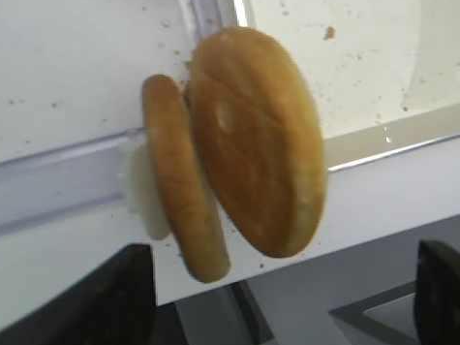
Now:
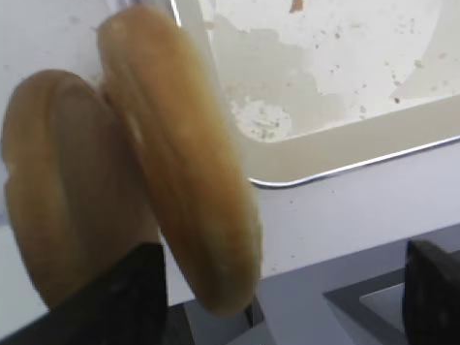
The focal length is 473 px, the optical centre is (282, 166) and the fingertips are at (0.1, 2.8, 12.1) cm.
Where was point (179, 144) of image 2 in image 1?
[278, 109]
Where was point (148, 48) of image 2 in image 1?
[254, 48]
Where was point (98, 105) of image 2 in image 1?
[184, 105]
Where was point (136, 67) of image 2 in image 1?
[243, 62]
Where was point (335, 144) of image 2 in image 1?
[359, 142]
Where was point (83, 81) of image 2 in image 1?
[176, 86]
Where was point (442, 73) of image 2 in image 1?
[440, 87]
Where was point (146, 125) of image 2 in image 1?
[241, 106]
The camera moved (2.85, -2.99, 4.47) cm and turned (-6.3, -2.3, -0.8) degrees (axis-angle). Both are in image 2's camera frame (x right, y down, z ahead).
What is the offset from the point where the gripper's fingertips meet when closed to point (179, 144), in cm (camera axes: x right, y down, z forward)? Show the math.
In image 1: (278, 109)
Lens distortion: small
With the camera's turn undone = (278, 109) rotated by (6.3, 2.3, 0.8) degrees = (298, 55)
Disparity in x = 298 - 179 = 119 px
Pixels from centre = 298 - 282 = 16 px
Depth = (focal length * move right - pixels from centre * move ahead) / disparity = (473 * 2.85 - 16 * 4.47) / 119 = (1348.05 - 71.52) / 119 = 1276.53 / 119 = 10.7 cm
Right of the camera = (x - centre x) * depth / focal length = (179 - 282) * 10.7 / 473 = -2.3 cm
Down from the camera = (y - centre y) * depth / focal length = (144 - 166) * 10.7 / 473 = -0.5 cm
Offset = (right, down, depth) - fingertips = (-2.3, -0.5, 10.7) - (0.1, 2.8, 12.1) = (-2.4, -3.3, -1.4) cm
Between the fingers? no
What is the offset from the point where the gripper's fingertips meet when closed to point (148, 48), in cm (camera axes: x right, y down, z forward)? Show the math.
In image 1: (254, 48)
Lens distortion: small
With the camera's turn undone = (254, 48) rotated by (6.3, 2.3, 0.8) degrees = (274, -9)
Disparity in x = 274 - 148 = 126 px
Pixels from centre = 274 - 282 = -8 px
Depth = (focal length * move right - pixels from centre * move ahead) / disparity = (473 * 2.85 - (-8) * 4.47) / 126 = (1348.05 - (-35.76)) / 126 = 1383.81 / 126 = 11.0 cm
Right of the camera = (x - centre x) * depth / focal length = (148 - 282) * 11.0 / 473 = -3.1 cm
Down from the camera = (y - centre y) * depth / focal length = (48 - 166) * 11.0 / 473 = -2.7 cm
Offset = (right, down, depth) - fingertips = (-3.1, -2.7, 11.0) - (0.1, 2.8, 12.1) = (-3.2, -5.5, -1.1) cm
Between the fingers? no
